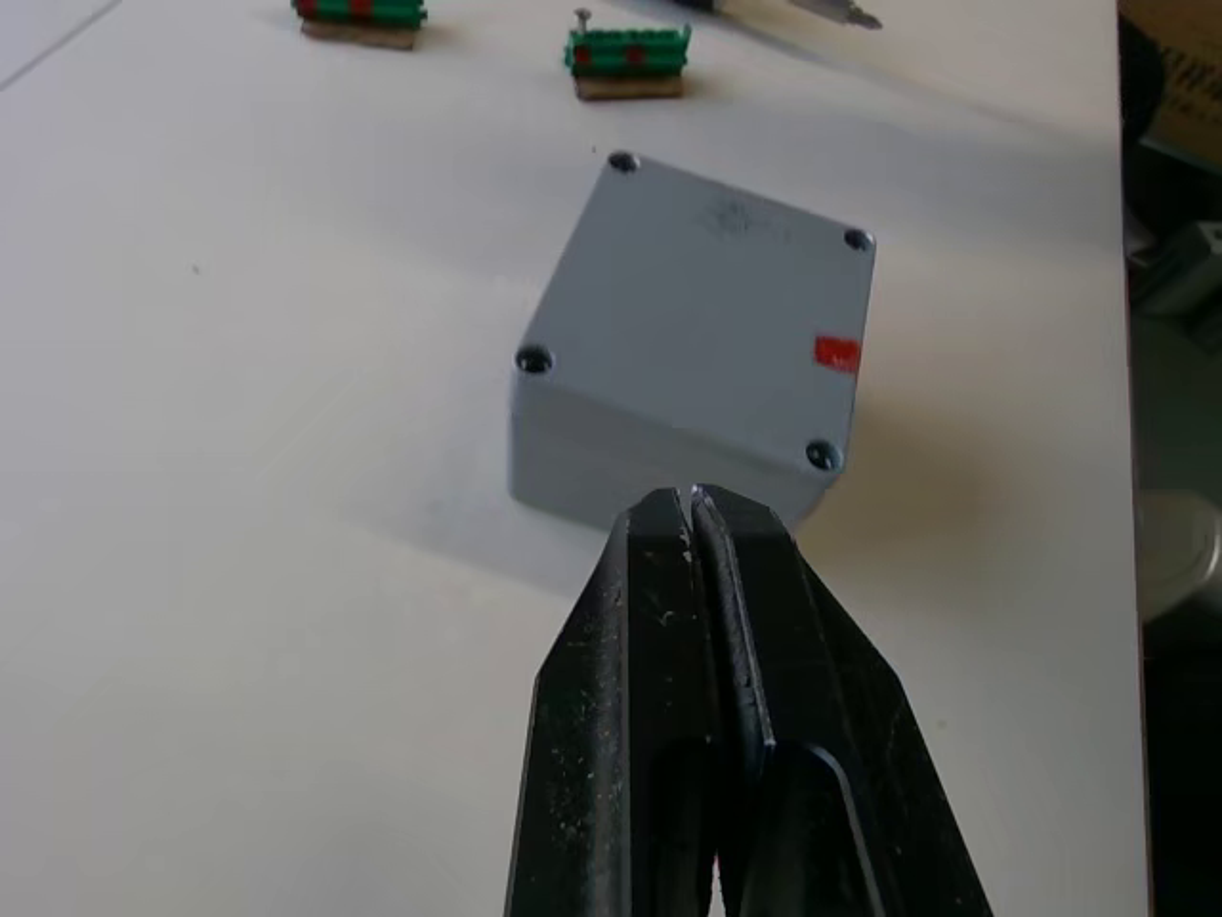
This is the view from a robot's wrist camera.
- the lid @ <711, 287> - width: 7 centimetres
